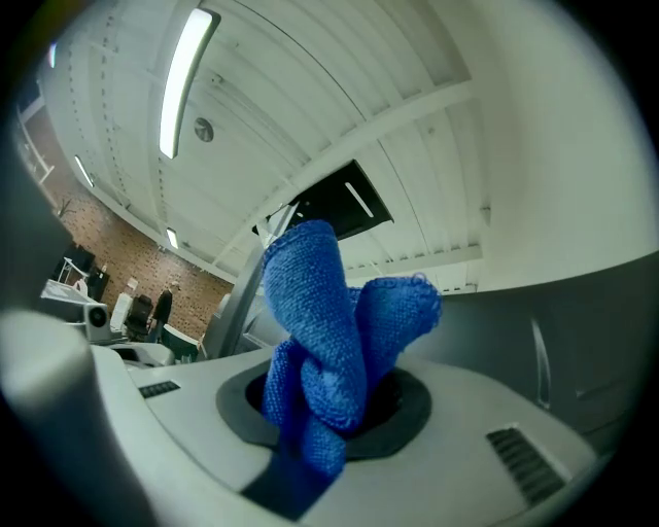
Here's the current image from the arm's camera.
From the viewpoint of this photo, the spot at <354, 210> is 8.3 inches away.
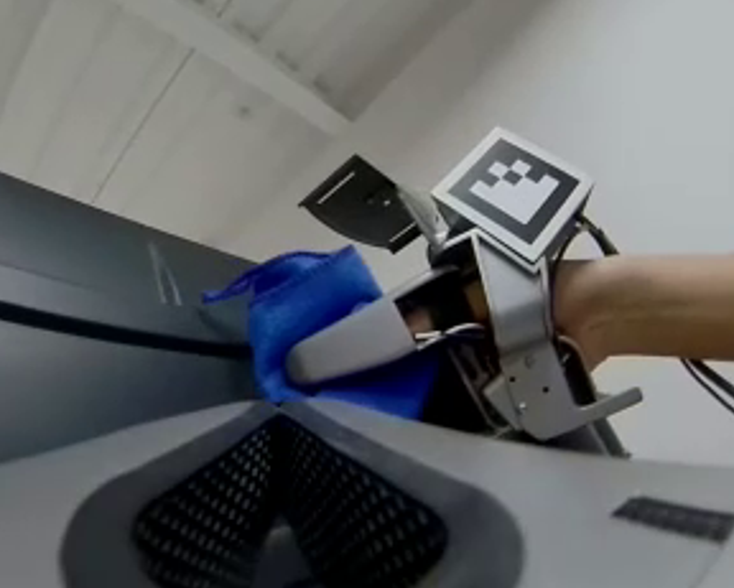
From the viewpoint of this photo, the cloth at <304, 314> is 8.9 inches away.
